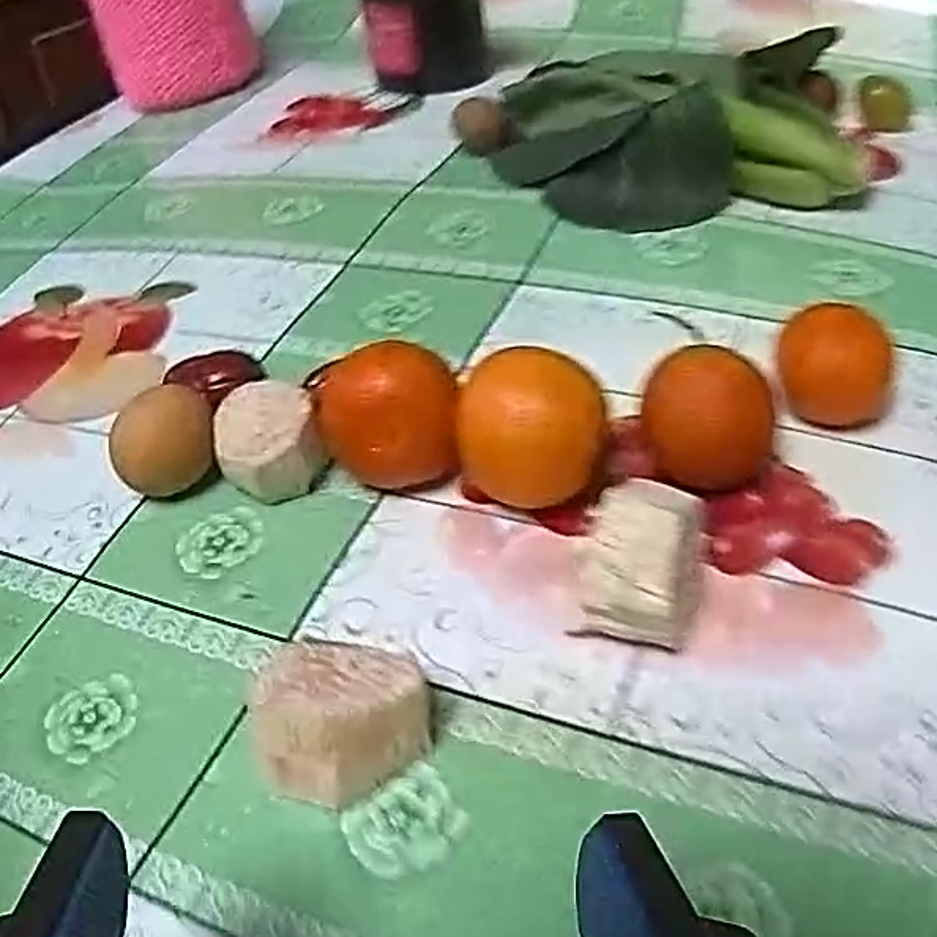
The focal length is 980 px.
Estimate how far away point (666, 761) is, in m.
0.164
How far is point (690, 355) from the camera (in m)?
0.193
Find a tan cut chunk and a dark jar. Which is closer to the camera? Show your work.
Tan cut chunk: pixel (338, 710), depth ≈ 16.2 cm
Dark jar: pixel (425, 41), depth ≈ 38.8 cm
Depths: 16.2 < 38.8
Closer: tan cut chunk
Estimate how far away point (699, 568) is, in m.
0.186
